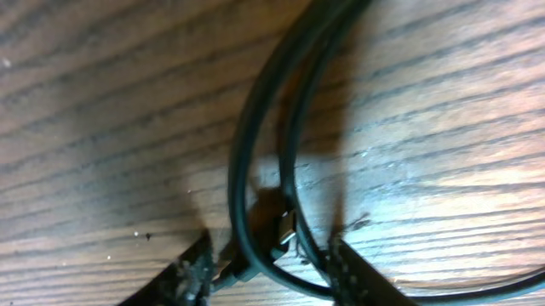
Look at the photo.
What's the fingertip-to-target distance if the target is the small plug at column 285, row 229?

Looks like 1.6 cm.

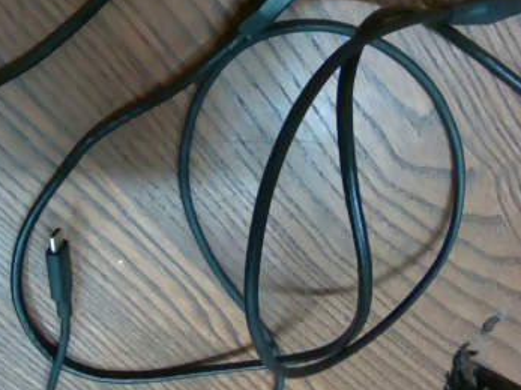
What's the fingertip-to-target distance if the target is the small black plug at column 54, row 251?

Looks like 12.4 cm.

